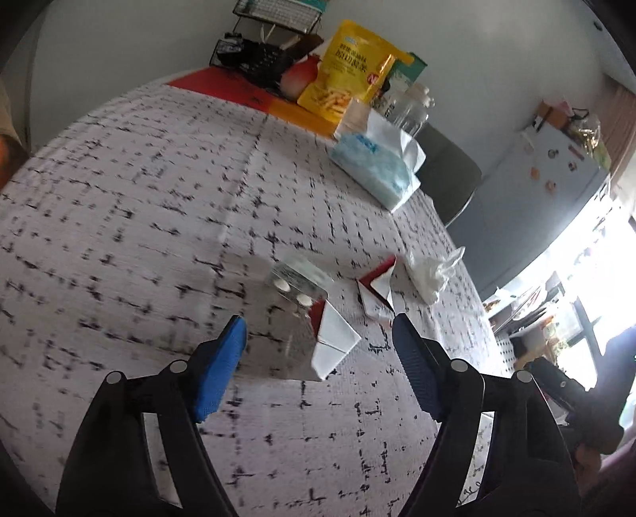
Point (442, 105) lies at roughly 80 centimeters from the camera.
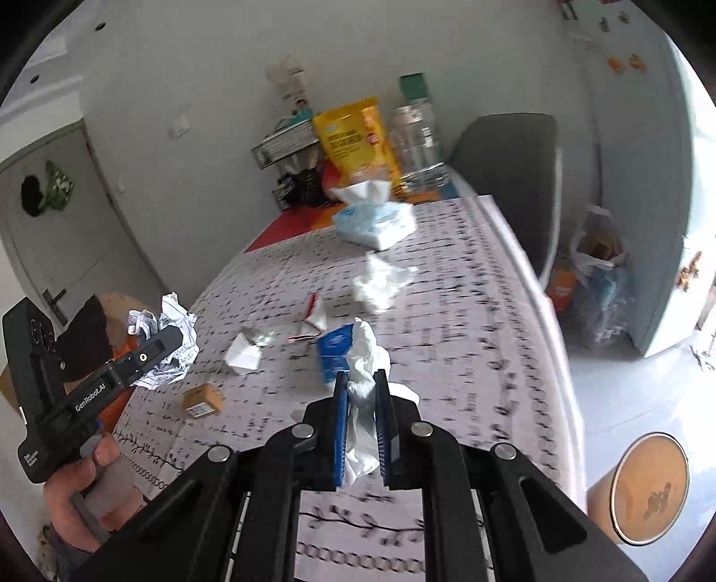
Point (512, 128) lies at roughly 65 centimeters from the camera.
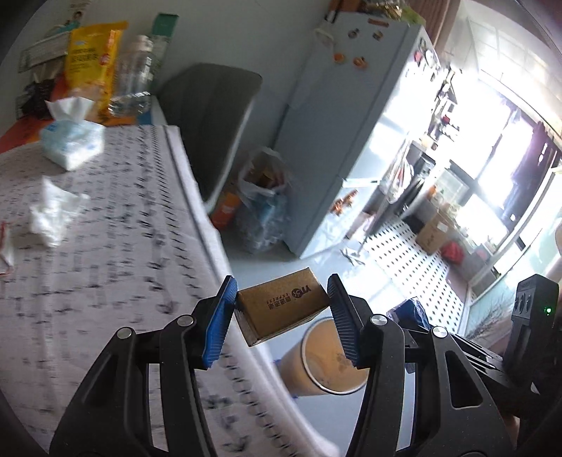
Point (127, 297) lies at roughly 15 centimeters from the camera.
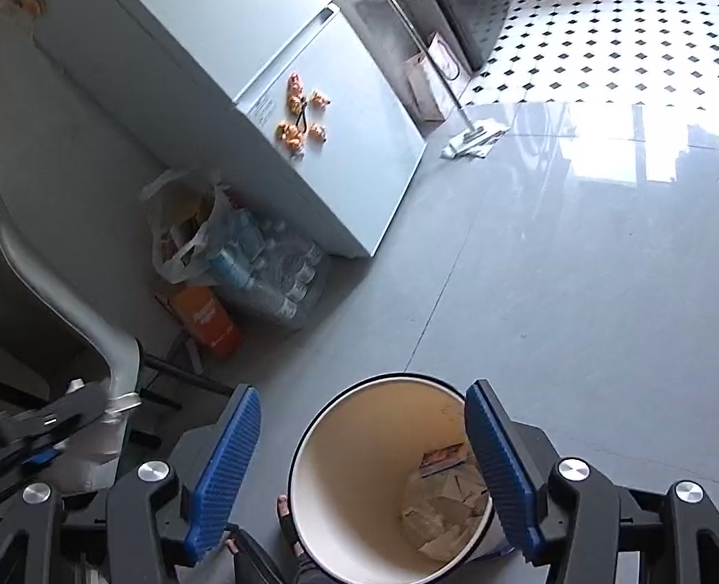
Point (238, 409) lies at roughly 10 centimeters from the camera.
